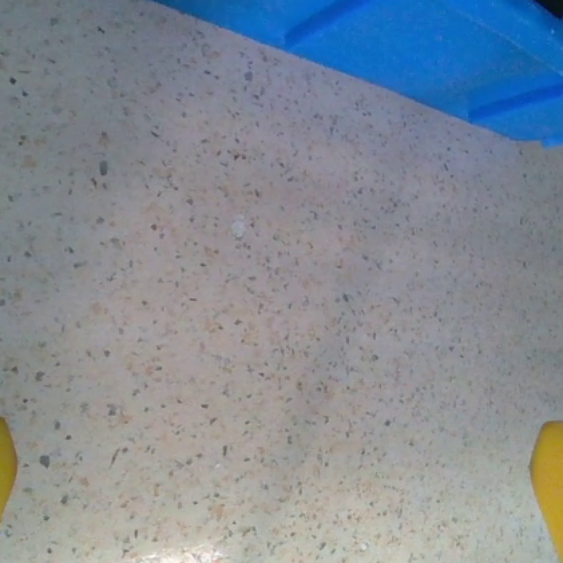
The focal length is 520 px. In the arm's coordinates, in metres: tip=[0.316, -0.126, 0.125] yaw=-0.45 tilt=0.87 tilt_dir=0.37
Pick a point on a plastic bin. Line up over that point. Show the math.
Plastic bin: pixel (407, 14)
Where the gripper would land: (68, 386)
Error right in the picture ≈ 0.100 m
Error up in the picture ≈ 0.143 m
Picture right, in the arm's axes = (cos(yaw), sin(yaw)) = (cos(-0.45), sin(-0.45)) = (0.900, -0.435)
Picture up, in the arm's axes = (-sin(yaw), cos(yaw)) = (0.435, 0.900)
Move = error right × picture right + error up × picture up = 0.100 × (0.900, -0.435) + 0.143 × (0.435, 0.900) = (0.152, 0.085) m
Goal = tip + move = (0.316, -0.126) + (0.152, 0.085) = (0.468, -0.041) m
Length of the move = √(0.152² + 0.085²) = 0.174 m
Lined up before moving (within 0.02 m)? 0.174 ≥ 0.02, so no
